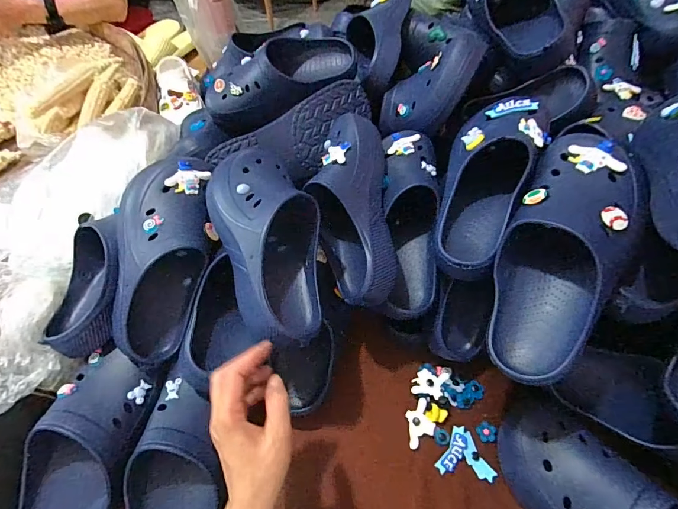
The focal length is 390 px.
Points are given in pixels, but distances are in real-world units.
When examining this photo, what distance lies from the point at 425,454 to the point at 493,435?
96mm

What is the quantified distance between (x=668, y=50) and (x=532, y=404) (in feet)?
2.14

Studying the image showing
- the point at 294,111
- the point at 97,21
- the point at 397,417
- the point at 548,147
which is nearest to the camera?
the point at 548,147

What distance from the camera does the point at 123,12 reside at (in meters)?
1.07

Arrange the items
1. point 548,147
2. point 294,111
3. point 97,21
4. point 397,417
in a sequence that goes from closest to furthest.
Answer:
point 548,147, point 397,417, point 294,111, point 97,21

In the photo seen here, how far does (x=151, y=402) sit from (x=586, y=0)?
0.92 m

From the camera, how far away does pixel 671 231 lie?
1.213ft

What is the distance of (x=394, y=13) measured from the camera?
2.203 feet

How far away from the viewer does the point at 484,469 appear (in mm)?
500

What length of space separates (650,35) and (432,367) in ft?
2.23

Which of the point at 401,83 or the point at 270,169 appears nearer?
the point at 270,169

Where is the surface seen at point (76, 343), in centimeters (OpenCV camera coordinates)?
(-32.9, 11.1, 48.5)

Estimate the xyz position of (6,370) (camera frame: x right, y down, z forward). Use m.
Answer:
(-0.397, 0.139, 0.462)

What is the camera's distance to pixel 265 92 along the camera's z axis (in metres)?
0.64

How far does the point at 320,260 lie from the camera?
0.55 meters

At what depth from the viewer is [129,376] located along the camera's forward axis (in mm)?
484

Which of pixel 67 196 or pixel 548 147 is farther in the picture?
pixel 67 196

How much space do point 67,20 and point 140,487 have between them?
1.15m

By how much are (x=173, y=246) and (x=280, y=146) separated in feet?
0.78

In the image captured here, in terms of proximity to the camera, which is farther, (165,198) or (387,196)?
(387,196)

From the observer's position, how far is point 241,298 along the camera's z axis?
43.0cm

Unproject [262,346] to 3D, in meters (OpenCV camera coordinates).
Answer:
(-0.073, 0.088, 0.371)

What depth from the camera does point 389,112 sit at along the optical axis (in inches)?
26.08
